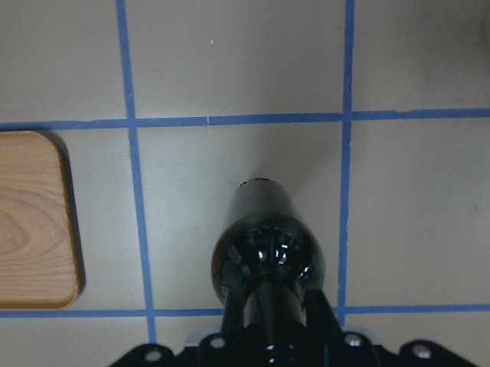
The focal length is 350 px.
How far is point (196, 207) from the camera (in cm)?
42.0
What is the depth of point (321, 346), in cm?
12.3
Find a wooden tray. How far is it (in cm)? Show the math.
Position in the image: (41, 269)
Opposite edges: (42, 135), (42, 309)
Span in pixels = 309 − 135 = 174 px
Actual span ≈ 22.2 cm
Distance = focal length × actual span / span in pixels = 350 × 22.2 / 174 = 44.7 cm
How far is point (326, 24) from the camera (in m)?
0.375
